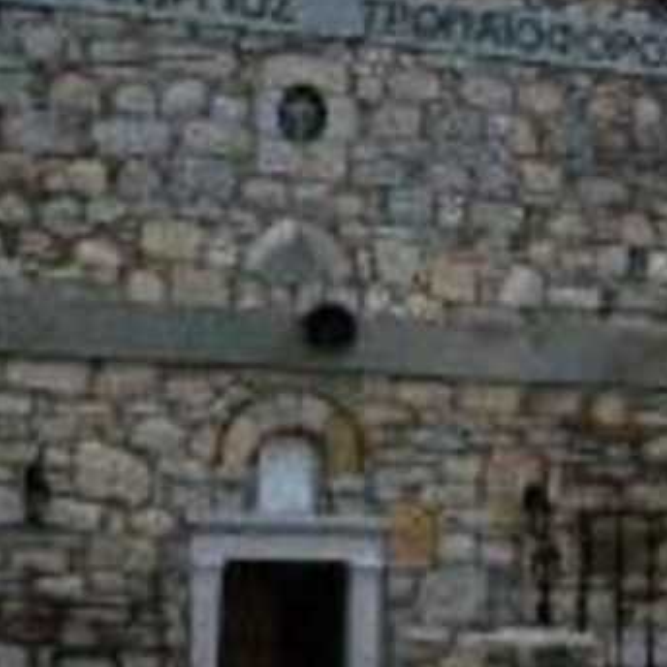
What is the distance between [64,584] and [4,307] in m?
1.58

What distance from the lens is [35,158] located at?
15.1 metres

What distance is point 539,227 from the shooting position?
16.3 m

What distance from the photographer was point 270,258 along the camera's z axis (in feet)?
51.1

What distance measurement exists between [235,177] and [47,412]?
178 cm

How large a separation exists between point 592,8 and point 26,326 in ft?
13.7

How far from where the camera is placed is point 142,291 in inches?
600

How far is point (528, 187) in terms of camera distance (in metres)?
16.3

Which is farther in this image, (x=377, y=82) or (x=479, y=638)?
(x=377, y=82)

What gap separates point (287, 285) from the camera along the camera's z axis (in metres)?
15.6

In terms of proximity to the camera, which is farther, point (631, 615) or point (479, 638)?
point (631, 615)

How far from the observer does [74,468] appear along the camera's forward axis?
1501 cm

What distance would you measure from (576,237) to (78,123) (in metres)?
3.19

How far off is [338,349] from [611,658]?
253 cm

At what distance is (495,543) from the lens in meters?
15.9

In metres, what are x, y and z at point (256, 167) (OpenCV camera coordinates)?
(-0.45, -0.97, 15.62)

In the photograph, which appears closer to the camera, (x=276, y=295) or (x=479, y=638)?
(x=479, y=638)

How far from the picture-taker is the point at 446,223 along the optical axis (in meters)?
16.0

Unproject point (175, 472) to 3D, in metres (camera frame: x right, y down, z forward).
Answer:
(-0.90, 0.79, 15.24)

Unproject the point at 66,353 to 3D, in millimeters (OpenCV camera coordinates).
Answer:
(-1496, 114, 15022)

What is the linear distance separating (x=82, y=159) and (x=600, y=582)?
13.4ft
